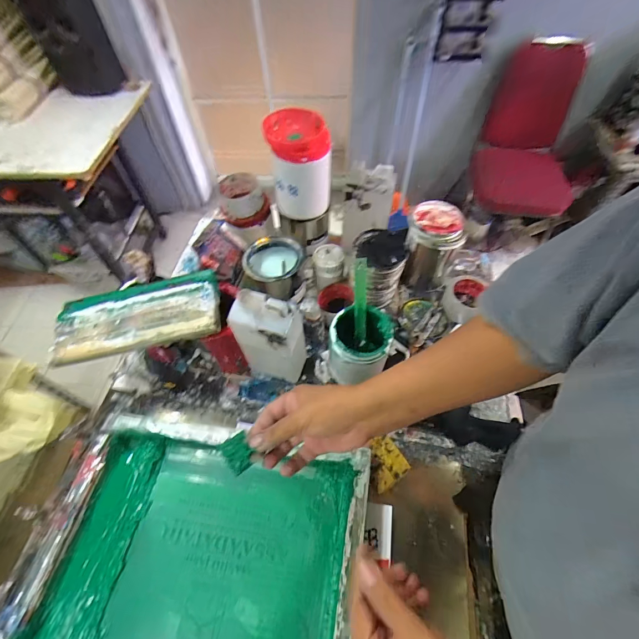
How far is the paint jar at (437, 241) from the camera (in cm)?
72.5
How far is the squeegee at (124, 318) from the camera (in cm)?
54.9
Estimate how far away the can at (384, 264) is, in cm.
68.2
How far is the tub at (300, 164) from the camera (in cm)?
61.6
